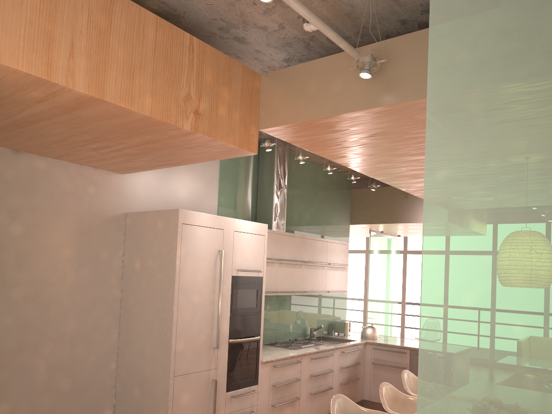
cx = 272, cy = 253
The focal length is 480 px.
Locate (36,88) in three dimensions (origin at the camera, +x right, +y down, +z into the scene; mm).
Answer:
(-1132, -792, 2282)

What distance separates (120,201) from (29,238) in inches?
34.6

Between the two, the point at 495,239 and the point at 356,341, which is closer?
the point at 495,239

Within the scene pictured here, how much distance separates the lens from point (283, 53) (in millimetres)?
3486

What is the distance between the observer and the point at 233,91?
316cm

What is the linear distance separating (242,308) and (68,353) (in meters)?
1.56

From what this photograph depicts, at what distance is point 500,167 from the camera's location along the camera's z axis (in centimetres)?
141

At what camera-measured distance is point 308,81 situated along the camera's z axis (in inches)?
124

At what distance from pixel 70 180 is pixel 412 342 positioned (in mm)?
4968

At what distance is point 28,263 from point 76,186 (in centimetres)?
75

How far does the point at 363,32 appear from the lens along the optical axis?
10.3 ft

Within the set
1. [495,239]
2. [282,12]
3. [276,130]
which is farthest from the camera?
[276,130]

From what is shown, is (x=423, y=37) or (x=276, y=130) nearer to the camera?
(x=423, y=37)

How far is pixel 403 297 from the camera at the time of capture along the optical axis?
11.6 m

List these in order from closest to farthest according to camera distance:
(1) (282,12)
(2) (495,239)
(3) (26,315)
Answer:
1. (2) (495,239)
2. (1) (282,12)
3. (3) (26,315)

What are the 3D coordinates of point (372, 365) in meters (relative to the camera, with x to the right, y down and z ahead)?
(1.38, 1.55, 6.54)

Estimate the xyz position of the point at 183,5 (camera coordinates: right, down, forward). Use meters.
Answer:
(-0.54, -1.52, 2.92)

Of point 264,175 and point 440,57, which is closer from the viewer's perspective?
point 440,57

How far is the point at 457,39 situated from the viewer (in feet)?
4.94

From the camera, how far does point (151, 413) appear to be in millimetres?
3971

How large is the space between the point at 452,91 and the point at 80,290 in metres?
3.42

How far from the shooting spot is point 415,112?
9.43ft

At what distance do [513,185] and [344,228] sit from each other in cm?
618
